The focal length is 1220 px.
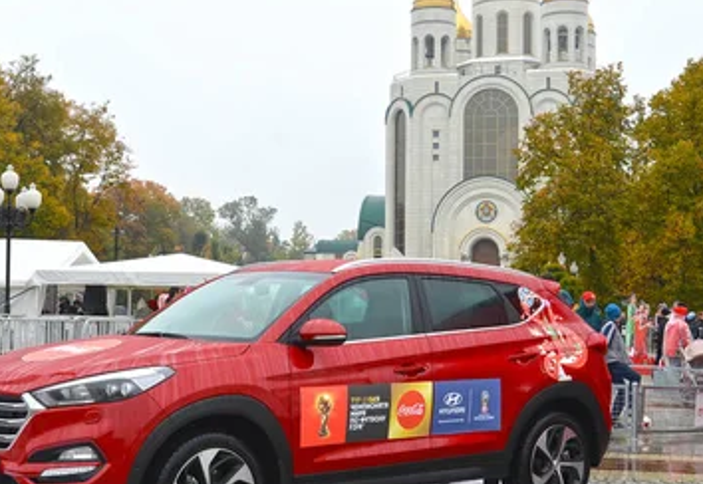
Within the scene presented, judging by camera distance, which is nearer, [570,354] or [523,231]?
[570,354]

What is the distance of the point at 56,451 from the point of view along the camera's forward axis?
258 inches

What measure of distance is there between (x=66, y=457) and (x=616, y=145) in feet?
153

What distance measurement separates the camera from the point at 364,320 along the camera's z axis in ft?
25.9

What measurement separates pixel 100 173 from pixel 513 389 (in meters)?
51.2

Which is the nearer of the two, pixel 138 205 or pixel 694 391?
pixel 694 391

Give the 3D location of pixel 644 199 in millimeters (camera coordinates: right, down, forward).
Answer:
(10402, -1514, 43257)

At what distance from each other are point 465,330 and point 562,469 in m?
1.38

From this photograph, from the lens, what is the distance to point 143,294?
51.5 meters

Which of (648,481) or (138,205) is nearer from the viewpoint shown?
(648,481)

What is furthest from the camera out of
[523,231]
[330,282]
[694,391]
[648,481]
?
[523,231]

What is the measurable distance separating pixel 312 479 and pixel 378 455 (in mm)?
525

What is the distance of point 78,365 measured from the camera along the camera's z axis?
679cm

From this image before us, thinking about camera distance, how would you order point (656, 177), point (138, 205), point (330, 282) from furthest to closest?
1. point (138, 205)
2. point (656, 177)
3. point (330, 282)

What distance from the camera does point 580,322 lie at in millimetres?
9248

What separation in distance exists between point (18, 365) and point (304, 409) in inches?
66.5

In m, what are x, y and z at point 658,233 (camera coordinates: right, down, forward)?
(10.88, -0.31, 43.18)

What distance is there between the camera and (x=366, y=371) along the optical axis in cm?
763

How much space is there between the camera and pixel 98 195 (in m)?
60.7

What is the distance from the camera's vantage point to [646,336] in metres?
34.1

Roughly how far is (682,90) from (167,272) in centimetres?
2402

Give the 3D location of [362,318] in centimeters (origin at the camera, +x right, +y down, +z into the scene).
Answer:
(7, 50, 790)

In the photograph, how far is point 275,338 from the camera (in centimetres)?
738
